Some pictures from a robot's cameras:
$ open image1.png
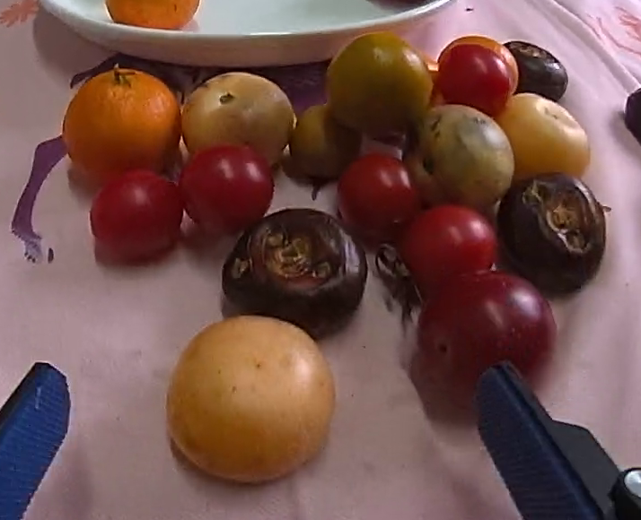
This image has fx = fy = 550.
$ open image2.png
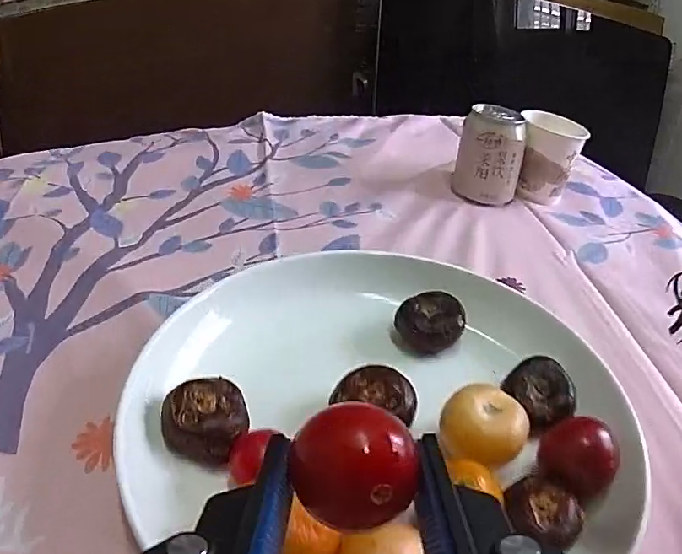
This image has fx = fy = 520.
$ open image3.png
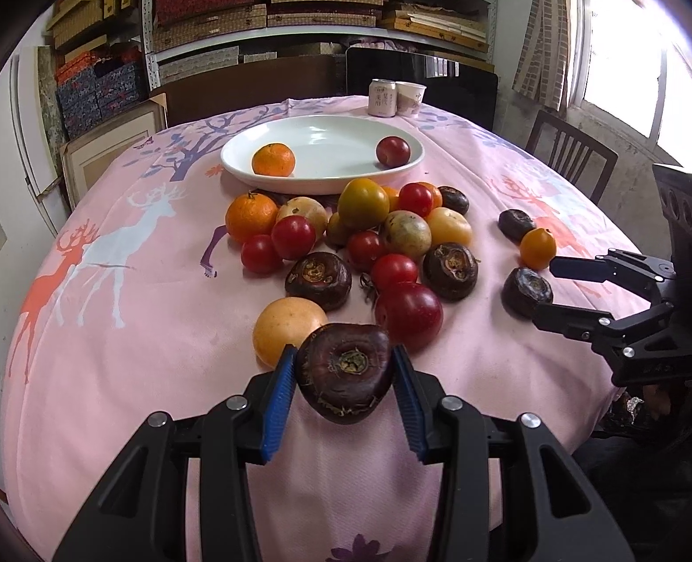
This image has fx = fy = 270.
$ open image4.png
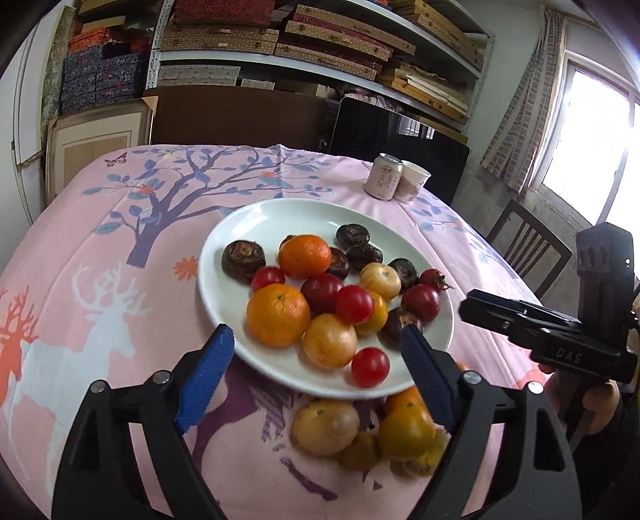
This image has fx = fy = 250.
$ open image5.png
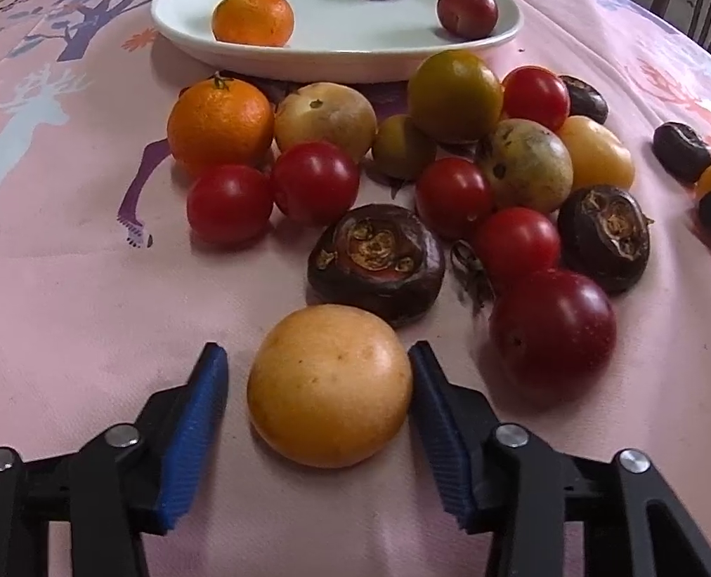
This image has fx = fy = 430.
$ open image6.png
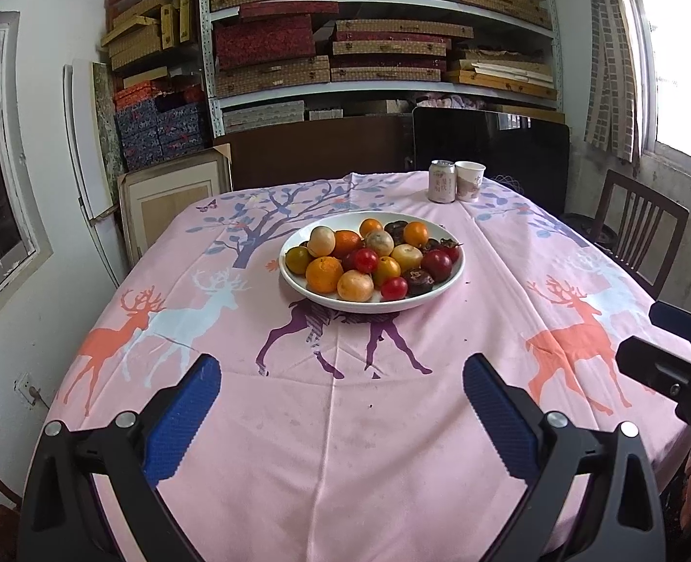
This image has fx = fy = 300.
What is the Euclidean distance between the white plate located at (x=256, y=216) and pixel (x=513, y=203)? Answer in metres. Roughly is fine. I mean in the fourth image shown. Around 0.99 metres.
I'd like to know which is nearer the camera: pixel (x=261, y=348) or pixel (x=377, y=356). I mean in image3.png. Pixel (x=377, y=356).
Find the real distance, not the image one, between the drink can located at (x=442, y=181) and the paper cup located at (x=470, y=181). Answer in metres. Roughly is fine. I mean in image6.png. Around 0.07 metres.
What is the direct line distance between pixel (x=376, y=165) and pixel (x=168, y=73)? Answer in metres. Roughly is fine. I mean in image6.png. Around 1.29 metres.
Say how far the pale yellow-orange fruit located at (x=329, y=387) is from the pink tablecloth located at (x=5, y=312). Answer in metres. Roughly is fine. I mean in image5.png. Around 0.13 metres.
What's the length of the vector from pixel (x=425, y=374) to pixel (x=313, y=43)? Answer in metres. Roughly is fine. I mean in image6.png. Around 1.31 metres.
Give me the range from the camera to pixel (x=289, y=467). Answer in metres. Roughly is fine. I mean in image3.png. Around 0.10 metres.
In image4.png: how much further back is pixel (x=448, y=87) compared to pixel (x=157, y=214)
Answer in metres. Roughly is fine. Around 0.87 metres.
